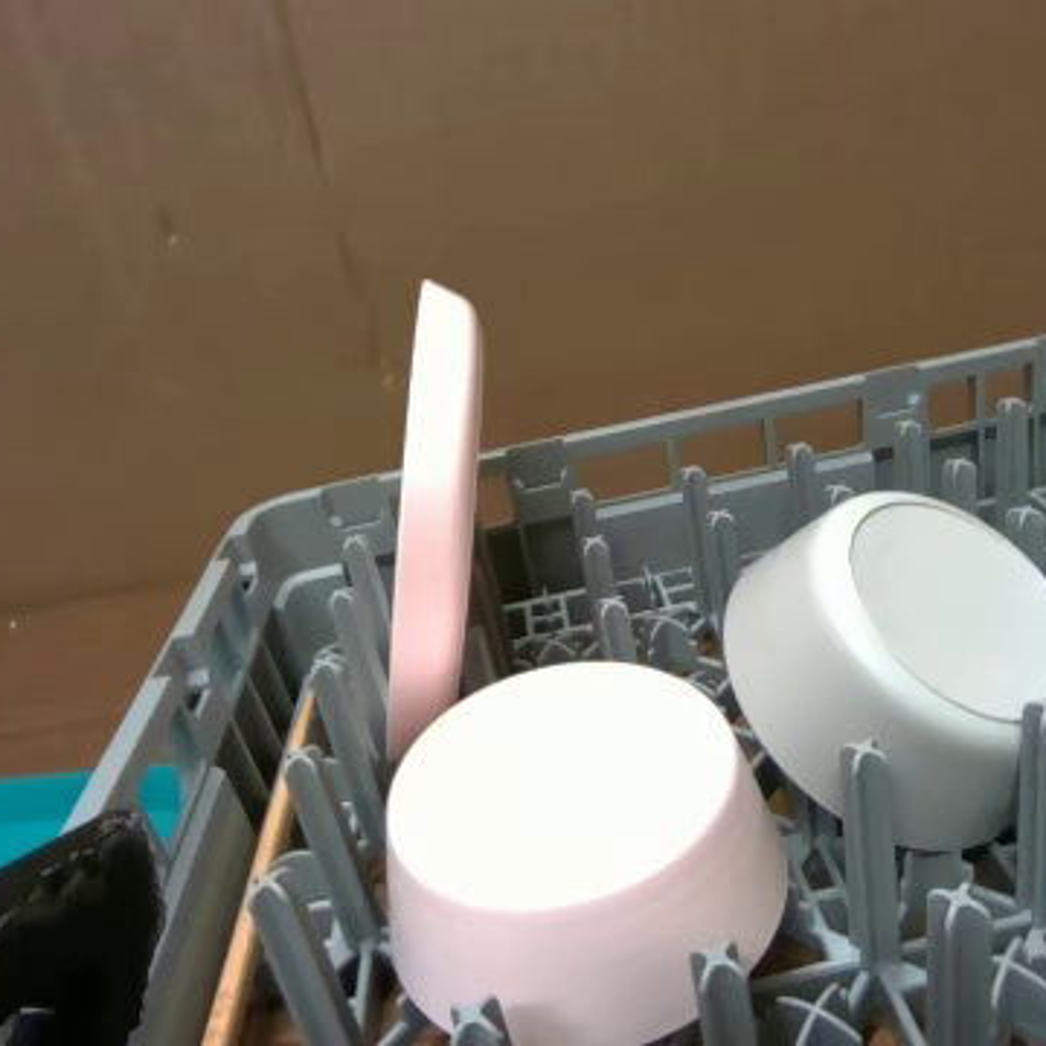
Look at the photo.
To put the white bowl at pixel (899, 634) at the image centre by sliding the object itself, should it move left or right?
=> left
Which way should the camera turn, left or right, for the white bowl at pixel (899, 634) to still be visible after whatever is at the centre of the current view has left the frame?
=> right
